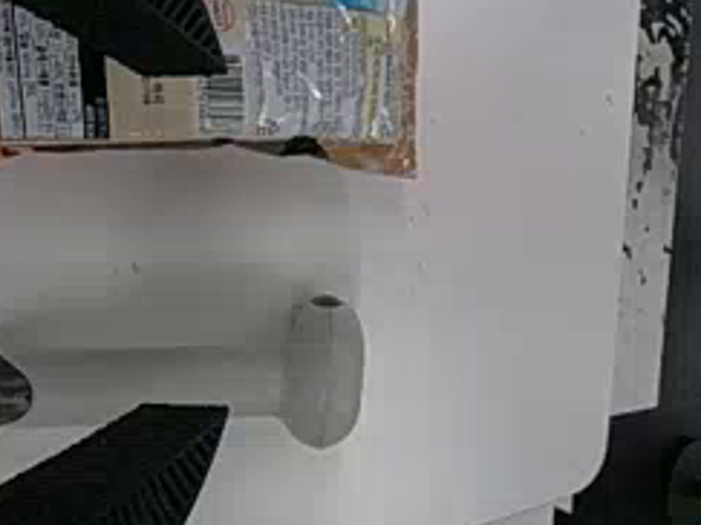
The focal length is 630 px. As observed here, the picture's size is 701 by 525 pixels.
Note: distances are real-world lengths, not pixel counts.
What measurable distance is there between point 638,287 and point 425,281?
1.61m

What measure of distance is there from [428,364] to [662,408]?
1.82 meters

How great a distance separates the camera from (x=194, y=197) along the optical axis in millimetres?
316

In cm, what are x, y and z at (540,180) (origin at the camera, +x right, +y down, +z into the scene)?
(13.9, -6.0, 44.1)

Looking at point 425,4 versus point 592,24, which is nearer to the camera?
point 425,4

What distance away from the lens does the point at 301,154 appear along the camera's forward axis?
0.30 meters

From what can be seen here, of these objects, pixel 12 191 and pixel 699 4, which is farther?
pixel 699 4

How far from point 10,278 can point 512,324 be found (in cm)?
29.9

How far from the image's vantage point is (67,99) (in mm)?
242

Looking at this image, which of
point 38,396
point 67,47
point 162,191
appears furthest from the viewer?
point 162,191

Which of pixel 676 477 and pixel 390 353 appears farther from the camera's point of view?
pixel 676 477

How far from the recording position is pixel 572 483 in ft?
1.60

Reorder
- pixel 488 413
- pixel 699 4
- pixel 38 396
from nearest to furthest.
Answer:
pixel 38 396, pixel 488 413, pixel 699 4

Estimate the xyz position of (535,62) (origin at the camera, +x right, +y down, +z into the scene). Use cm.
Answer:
(13.2, -14.3, 42.7)

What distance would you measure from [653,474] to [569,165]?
182.2 cm

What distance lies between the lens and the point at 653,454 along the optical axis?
6.224 feet

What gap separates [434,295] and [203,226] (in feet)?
0.50

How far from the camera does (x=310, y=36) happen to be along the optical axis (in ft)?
0.91

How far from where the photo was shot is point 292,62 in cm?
27.5

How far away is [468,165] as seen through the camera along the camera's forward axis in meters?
0.40

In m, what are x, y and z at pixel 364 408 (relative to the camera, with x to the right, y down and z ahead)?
(0.010, 0.086, 0.377)

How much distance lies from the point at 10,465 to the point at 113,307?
7.6 cm

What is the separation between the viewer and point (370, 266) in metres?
0.37
